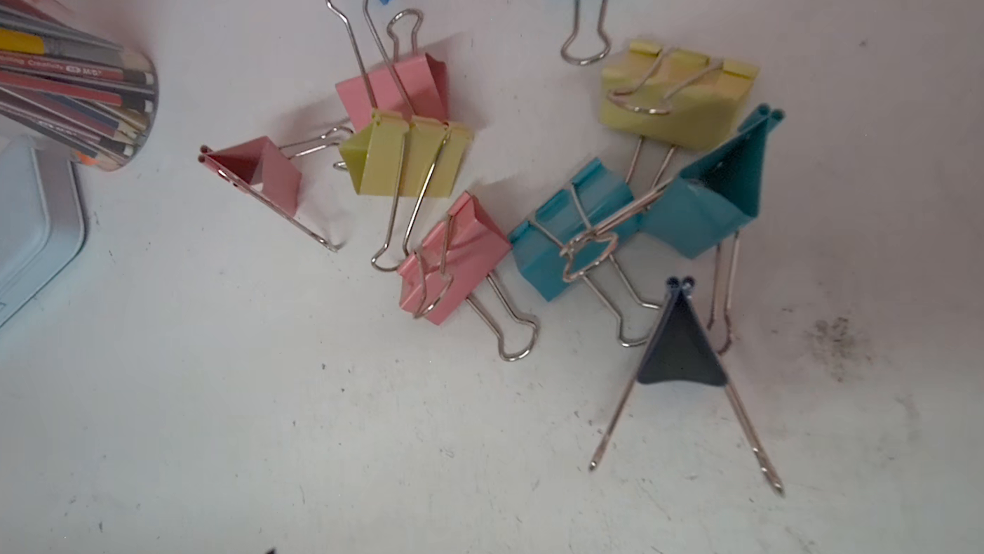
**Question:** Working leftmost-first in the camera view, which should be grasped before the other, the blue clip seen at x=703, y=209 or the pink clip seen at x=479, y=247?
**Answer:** the pink clip

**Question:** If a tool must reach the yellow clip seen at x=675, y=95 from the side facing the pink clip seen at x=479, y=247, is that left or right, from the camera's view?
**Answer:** left

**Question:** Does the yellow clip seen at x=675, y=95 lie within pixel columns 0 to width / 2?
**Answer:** no

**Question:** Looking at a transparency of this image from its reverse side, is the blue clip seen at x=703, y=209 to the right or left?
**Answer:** left

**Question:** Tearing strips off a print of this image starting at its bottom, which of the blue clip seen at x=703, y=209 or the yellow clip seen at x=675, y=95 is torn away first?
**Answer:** the blue clip

